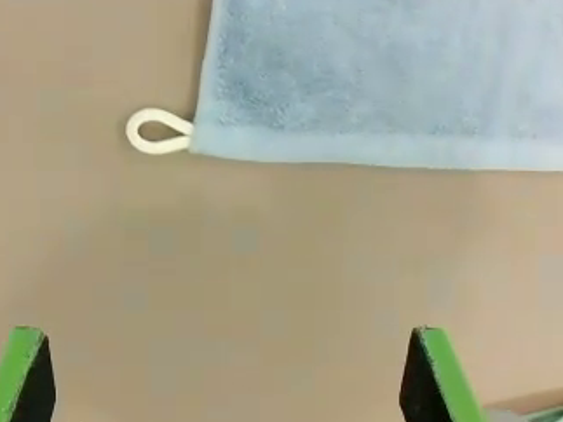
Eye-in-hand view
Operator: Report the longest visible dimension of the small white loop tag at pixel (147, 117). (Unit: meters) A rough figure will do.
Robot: About 0.03 meters.
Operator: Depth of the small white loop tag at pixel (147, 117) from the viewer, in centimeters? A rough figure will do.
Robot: About 30 centimeters.
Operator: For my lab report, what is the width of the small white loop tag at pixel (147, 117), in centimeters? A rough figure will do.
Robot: About 2 centimeters.
